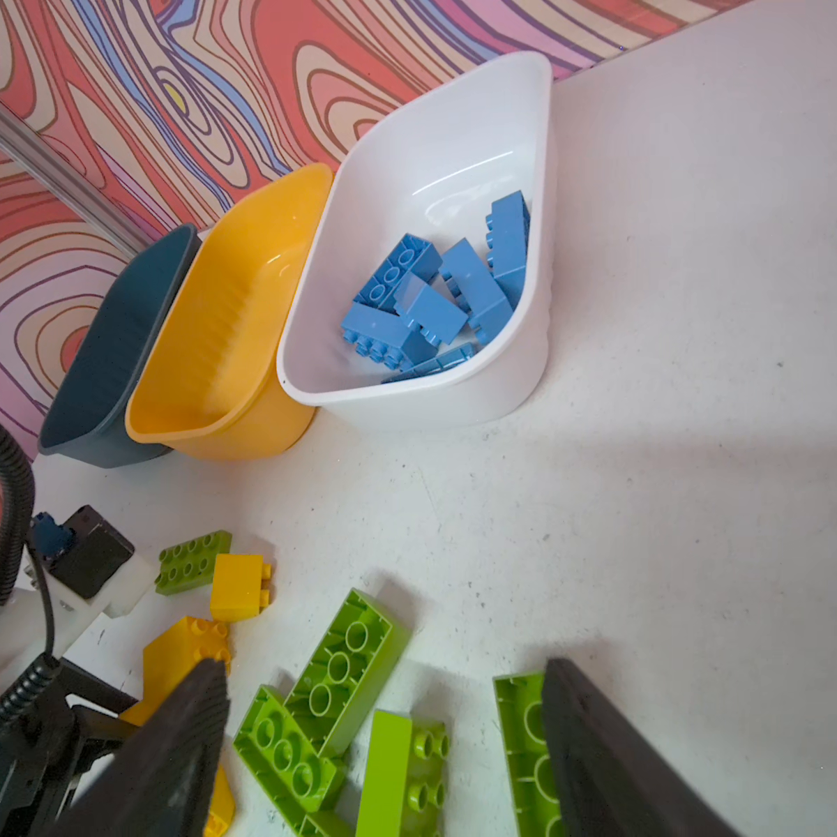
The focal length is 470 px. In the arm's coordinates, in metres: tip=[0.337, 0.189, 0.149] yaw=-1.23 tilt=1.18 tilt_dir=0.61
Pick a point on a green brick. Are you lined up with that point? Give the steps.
Green brick: at (411, 745)
Spot straight below the gripper: (551, 731)
Offset right in the image ≈ -0.049 m
Offset up in the image ≈ -0.004 m
Image right, in the arm's axes = (cos(yaw), sin(yaw)) = (cos(-1.23), sin(-1.23)) = (0.334, -0.942)
Image up, in the arm's axes = (-sin(yaw), cos(yaw)) = (0.942, 0.334)
Move = offset right × image right + offset up × image up = -0.049 × (0.334, -0.942) + (-0.004) × (0.942, 0.334) = (-0.020, 0.045) m
New position = tip + move = (0.337, 0.189) + (-0.020, 0.045) = (0.317, 0.234) m
Length of the move = √((-0.020)² + 0.045²) = 0.049 m
Lined up (within 0.02 m)? 0.049 ≥ 0.02, so no
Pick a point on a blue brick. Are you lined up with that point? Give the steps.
Blue brick: at (378, 333)
Spot straight below the gripper: (551, 731)
Offset right in the image ≈ -0.056 m
Offset up in the image ≈ 0.205 m
Image right, in the arm's axes = (cos(yaw), sin(yaw)) = (cos(-1.23), sin(-1.23)) = (0.334, -0.942)
Image up, in the arm's axes = (-sin(yaw), cos(yaw)) = (0.942, 0.334)
Move = offset right × image right + offset up × image up = -0.056 × (0.334, -0.942) + 0.205 × (0.942, 0.334) = (0.174, 0.121) m
New position = tip + move = (0.337, 0.189) + (0.174, 0.121) = (0.511, 0.310) m
Length of the move = √(0.174² + 0.121²) = 0.212 m
Lined up (within 0.02 m)? 0.212 ≥ 0.02, so no
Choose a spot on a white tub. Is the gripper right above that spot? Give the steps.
White tub: at (462, 146)
Spot straight below the gripper: (551, 731)
Offset right in the image ≈ 0.020 m (measured in the arm's xy plane; from this camera angle, the point appears left of the landing spot)
Offset up in the image ≈ 0.360 m
Image right, in the arm's axes = (cos(yaw), sin(yaw)) = (cos(-1.23), sin(-1.23)) = (0.334, -0.942)
Image up, in the arm's axes = (-sin(yaw), cos(yaw)) = (0.942, 0.334)
Move = offset right × image right + offset up × image up = 0.020 × (0.334, -0.942) + 0.360 × (0.942, 0.334) = (0.346, 0.101) m
New position = tip + move = (0.337, 0.189) + (0.346, 0.101) = (0.683, 0.290) m
Length of the move = √(0.346² + 0.101²) = 0.360 m
Lined up (within 0.02 m)? 0.360 ≥ 0.02, so no
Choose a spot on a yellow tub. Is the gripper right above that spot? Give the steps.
Yellow tub: at (238, 300)
Spot straight below the gripper: (551, 731)
Offset right in the image ≈ -0.229 m
Offset up in the image ≈ 0.355 m
Image right, in the arm's axes = (cos(yaw), sin(yaw)) = (cos(-1.23), sin(-1.23)) = (0.334, -0.942)
Image up, in the arm's axes = (-sin(yaw), cos(yaw)) = (0.942, 0.334)
Move = offset right × image right + offset up × image up = -0.229 × (0.334, -0.942) + 0.355 × (0.942, 0.334) = (0.258, 0.334) m
New position = tip + move = (0.337, 0.189) + (0.258, 0.334) = (0.595, 0.523) m
Length of the move = √(0.258² + 0.334²) = 0.422 m
Lined up (within 0.02 m)? 0.422 ≥ 0.02, so no
